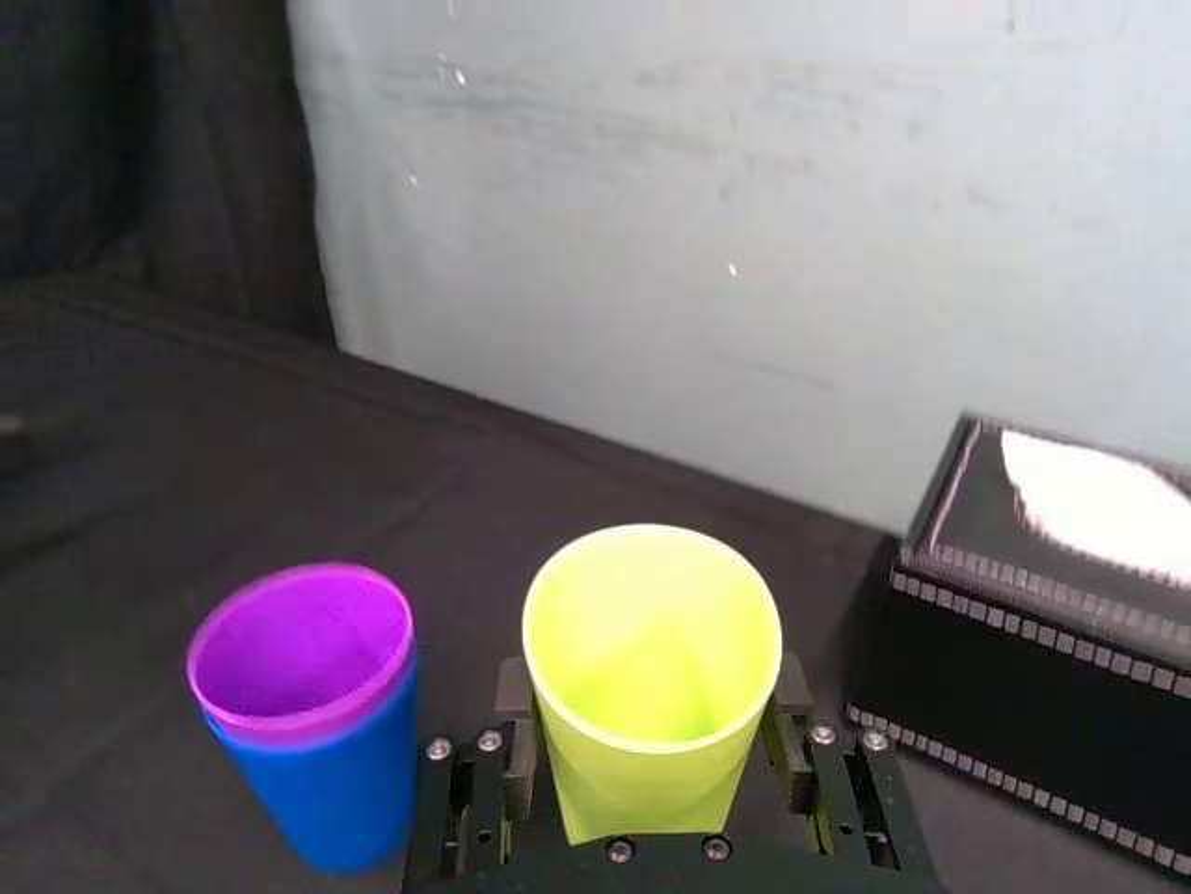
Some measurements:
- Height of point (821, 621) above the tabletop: 0.000 meters
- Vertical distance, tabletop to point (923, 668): 0.050 meters
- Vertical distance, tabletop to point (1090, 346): 0.043 meters
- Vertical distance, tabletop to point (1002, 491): 0.095 meters
